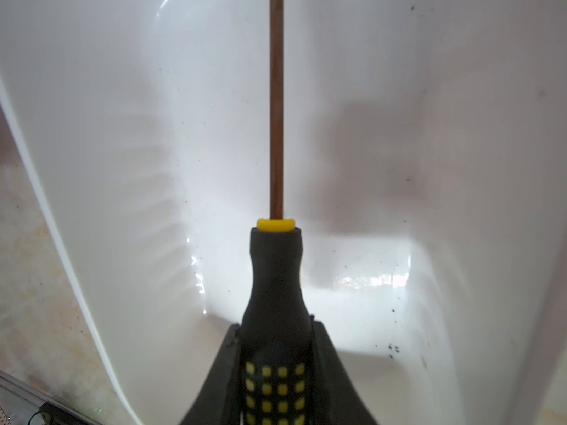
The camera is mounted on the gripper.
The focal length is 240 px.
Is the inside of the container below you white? Yes, it's white.
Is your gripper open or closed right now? It is closed around a dark handle with yellow squares.
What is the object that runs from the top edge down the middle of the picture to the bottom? A screwdriver
Is the screwdriver at 276,276 nearer the camera than pixel 299,51, or is it the reverse? That's the screwdriver at 276,276.
